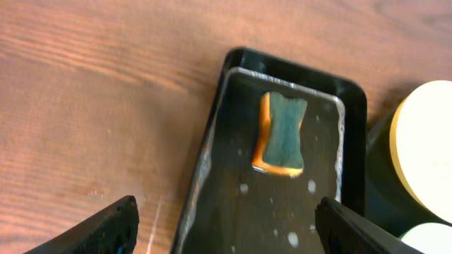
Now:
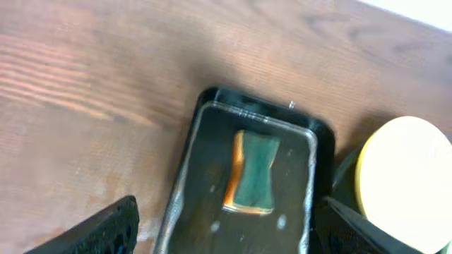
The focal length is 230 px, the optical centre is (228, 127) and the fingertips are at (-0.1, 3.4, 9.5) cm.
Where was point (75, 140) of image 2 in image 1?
[107, 102]
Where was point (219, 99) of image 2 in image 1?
[244, 65]
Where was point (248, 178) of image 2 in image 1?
[276, 137]
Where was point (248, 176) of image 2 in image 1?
[276, 135]
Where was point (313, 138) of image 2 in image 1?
[341, 104]
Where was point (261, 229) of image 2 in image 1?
[291, 190]
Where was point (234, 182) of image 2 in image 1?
[262, 141]
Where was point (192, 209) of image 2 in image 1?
[220, 170]
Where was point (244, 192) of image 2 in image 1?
[272, 151]
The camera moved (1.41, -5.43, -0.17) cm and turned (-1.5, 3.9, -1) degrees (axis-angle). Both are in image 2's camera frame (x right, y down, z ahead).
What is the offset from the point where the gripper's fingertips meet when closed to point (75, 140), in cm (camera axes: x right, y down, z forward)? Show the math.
Match in image 1: (107, 102)
Lens distortion: small
Without the rotation = (107, 102) rotated by (1.5, -3.9, 1) degrees = (86, 92)
Disparity in y = 92 - 140 = -48 px
Pixels from centre = 92 - 127 = -35 px
Depth = (focal length × move down - pixels from centre × move ahead) / disparity = (230 × (-5.43) - (-35) × (-0.17)) / (-48) = (-1248.9 - 5.95) / (-48) = -1254.85 / (-48) = 26.1 cm
Right of the camera ≈ -17.6 cm
Down from the camera ≈ 1.5 cm
Offset = (right, down, depth) - fingertips = (-17.6, 1.5, 26.1) - (-0.1, 3.4, 9.5) = (-17.5, -1.9, 16.6) cm
Between the fingers? no
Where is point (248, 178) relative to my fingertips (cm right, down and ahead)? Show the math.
Match in image 1: (276, 137)
Lens distortion: small
Without the rotation = (276, 137) rotated by (1.5, -3.9, 1) degrees = (260, 132)
Disparity in y = 132 - 178 = -46 px
Pixels from centre = 132 - 127 = 5 px
Depth = (focal length × move down - pixels from centre × move ahead) / disparity = (230 × (-5.43) - 5 × (-0.17)) / (-46) = (-1248.9 - (-0.85)) / (-46) = -1248.05 / (-46) = 27.1 cm
Right of the camera = (x - centre x) × depth / focal length = (248 - 228) × 27.1 / 230 = 2.4 cm
Down from the camera = (y - centre y) × depth / focal length = (178 - 127) × 27.1 / 230 = 6.0 cm
Offset = (right, down, depth) - fingertips = (2.4, 6.0, 27.1) - (-0.1, 3.4, 9.5) = (2.5, 2.6, 17.6) cm
Between the fingers? no
